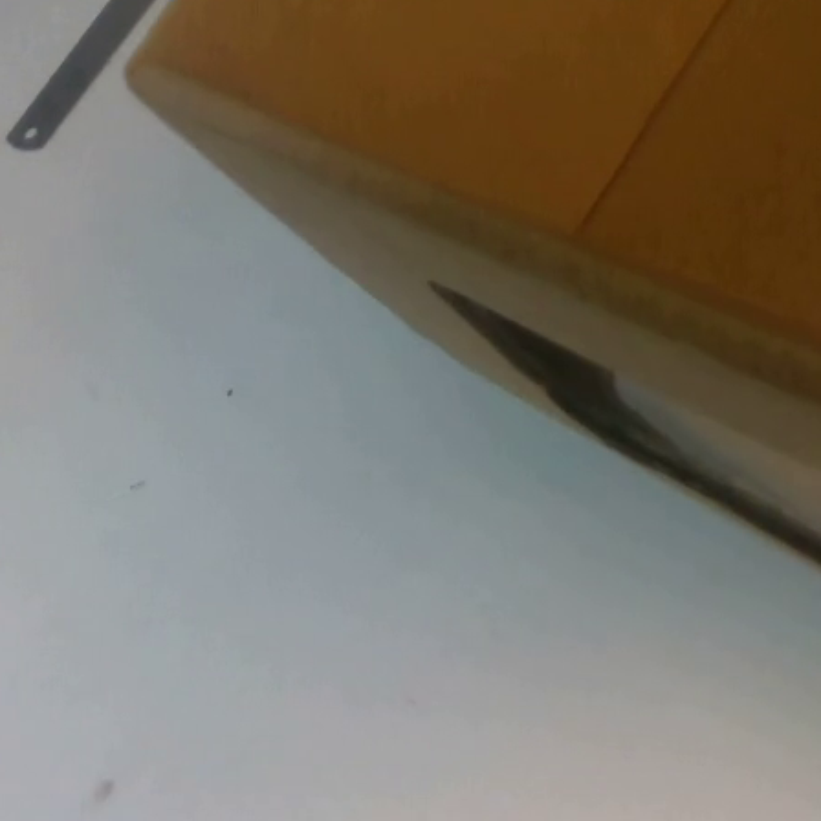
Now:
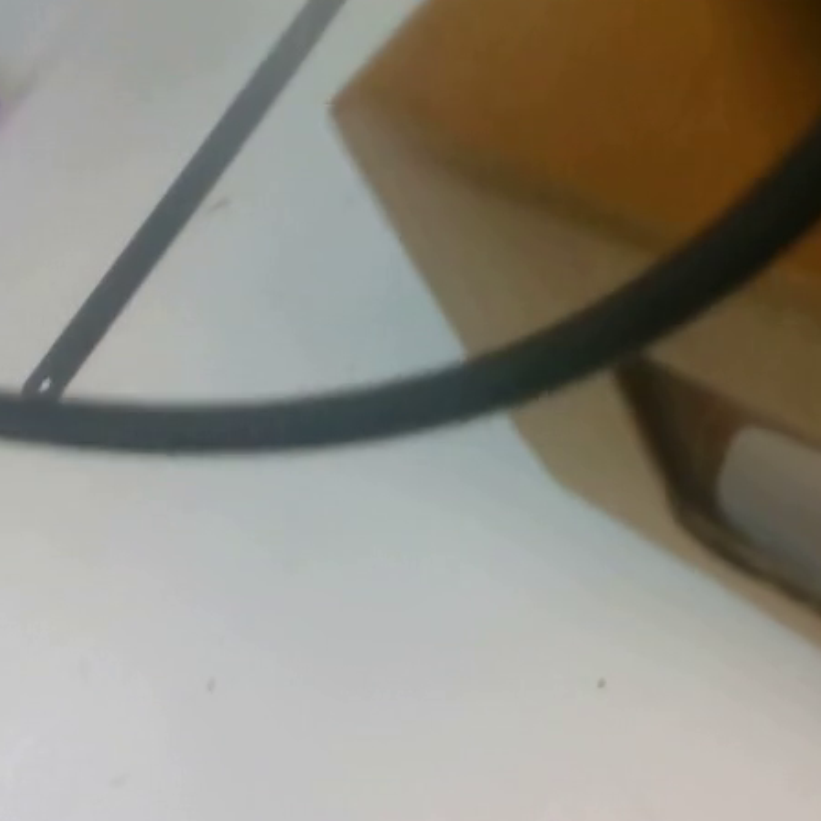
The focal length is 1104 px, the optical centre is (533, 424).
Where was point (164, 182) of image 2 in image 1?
out of view
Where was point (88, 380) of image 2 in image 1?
[80, 130]
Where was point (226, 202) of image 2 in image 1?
out of view
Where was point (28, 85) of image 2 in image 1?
out of view
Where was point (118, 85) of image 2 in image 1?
out of view
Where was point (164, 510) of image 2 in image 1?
[169, 247]
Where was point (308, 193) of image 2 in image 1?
out of view
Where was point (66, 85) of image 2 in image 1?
out of view
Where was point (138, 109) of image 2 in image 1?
out of view
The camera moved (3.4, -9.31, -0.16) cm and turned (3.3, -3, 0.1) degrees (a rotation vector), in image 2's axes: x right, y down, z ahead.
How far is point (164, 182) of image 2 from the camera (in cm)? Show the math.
In image 1: out of view, so can't triangulate
Depth: about 65.2 cm
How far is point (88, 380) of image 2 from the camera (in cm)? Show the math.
In image 1: (80, 130)
Lens distortion: small
Corrected for the turn = (80, 130) rotated by (-3.3, 3, -0.1) degrees = (151, 203)
Parallax in y = 203 - 380 = -177 px
Pixels from centre = 203 - 424 = -221 px
Depth = (focal length * move down - pixels from centre * move ahead) / parallax = (1104 * (-9.31) - (-221) * (-0.16)) / (-177) = (-10278.24 - 35.36) / (-177) = -10313.6 / (-177) = 58.3 cm
